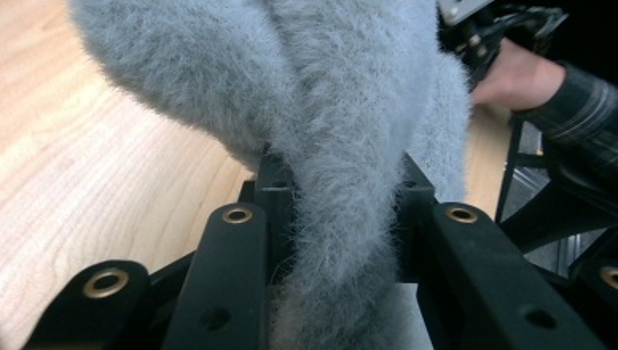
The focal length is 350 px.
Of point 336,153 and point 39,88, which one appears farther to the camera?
point 39,88

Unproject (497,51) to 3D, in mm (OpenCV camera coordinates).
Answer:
(160, -105, 291)

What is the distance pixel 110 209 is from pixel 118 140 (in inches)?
2.08

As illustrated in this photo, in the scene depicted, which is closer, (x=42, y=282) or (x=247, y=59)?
(x=247, y=59)

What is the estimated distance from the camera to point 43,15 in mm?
273

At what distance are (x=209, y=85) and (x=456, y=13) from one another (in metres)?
0.226

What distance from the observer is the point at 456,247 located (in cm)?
6.6

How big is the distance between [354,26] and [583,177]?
39.1cm

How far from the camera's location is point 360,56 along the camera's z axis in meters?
0.090

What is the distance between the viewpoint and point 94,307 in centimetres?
5.3

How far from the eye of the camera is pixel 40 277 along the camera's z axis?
0.203 meters

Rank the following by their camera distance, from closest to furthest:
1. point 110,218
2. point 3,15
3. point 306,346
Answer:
point 306,346, point 110,218, point 3,15

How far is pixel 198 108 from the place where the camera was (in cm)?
9.7

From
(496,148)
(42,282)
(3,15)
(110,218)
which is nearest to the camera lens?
(42,282)

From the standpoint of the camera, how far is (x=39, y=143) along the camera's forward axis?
0.232 meters

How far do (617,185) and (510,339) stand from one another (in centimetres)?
40.7

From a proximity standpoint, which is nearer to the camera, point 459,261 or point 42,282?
point 459,261

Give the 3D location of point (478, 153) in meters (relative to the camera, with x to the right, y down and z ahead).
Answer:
(0.184, -0.023, 0.374)

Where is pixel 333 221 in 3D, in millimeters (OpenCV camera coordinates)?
(6, 11, 85)

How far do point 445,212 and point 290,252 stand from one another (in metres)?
0.038

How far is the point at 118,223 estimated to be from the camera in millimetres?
229

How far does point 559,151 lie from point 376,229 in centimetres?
37.8

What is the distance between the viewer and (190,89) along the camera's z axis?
93 millimetres
